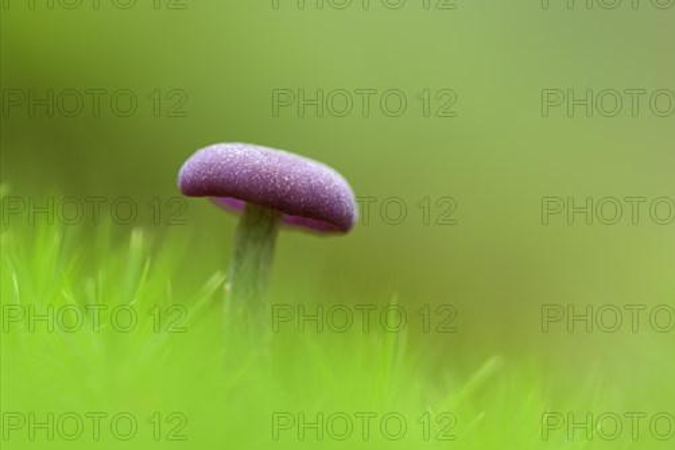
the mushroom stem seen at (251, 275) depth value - 17cm
